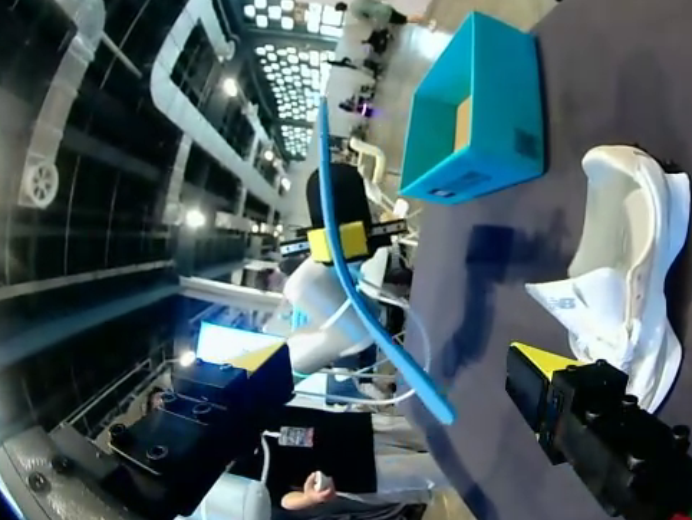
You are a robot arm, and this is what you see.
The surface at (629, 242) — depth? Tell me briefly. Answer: Depth: 0.18 m.
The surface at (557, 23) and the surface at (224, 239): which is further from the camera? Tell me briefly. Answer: The surface at (224, 239), it's more distant.
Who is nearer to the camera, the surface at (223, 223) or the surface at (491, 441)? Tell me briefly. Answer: I'd say the surface at (491, 441).
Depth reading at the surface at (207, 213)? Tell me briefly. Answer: Estimated at 7.29 m.
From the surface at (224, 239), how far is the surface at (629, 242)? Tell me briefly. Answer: That's roughly 8.36 m.
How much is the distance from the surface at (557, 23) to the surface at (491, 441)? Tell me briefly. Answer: Around 0.76 m.
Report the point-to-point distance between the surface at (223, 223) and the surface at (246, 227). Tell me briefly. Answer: About 0.66 m.
